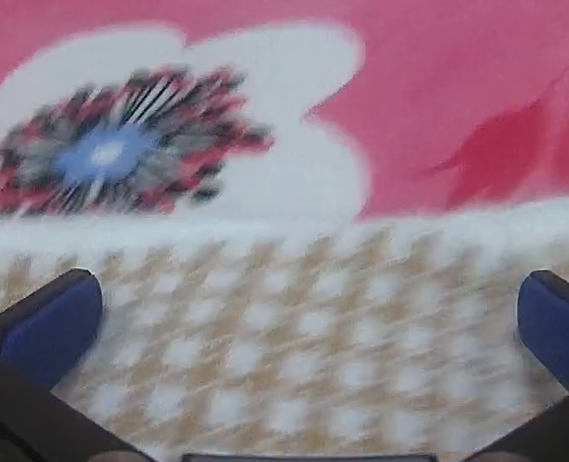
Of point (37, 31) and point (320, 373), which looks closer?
point (320, 373)

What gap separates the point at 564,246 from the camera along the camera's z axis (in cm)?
14.2

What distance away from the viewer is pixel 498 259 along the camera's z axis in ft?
0.43

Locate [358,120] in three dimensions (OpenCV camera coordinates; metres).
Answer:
(0.033, -0.050, 0.289)

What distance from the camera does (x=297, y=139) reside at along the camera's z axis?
283 mm

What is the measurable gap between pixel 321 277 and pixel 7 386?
0.07 metres

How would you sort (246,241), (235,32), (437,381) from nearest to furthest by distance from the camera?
1. (437,381)
2. (246,241)
3. (235,32)

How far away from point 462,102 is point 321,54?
0.270 feet

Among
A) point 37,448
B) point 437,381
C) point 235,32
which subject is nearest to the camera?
point 37,448

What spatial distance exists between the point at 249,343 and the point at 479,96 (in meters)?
0.22

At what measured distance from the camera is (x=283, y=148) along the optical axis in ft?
0.92

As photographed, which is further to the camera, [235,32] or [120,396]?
[235,32]

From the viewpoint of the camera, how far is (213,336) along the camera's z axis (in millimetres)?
122

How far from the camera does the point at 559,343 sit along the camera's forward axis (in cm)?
10.8

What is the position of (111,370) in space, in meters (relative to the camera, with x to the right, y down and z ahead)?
(-0.033, 0.027, 0.120)

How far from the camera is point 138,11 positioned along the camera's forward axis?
394 millimetres

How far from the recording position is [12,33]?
15.54 inches

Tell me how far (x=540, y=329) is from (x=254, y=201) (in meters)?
0.16

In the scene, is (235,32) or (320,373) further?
(235,32)

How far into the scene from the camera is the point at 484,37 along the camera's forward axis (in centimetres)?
33.2

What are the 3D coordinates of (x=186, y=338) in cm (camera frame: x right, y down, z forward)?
(-1.9, 2.1, 12.3)

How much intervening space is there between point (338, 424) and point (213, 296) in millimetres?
37
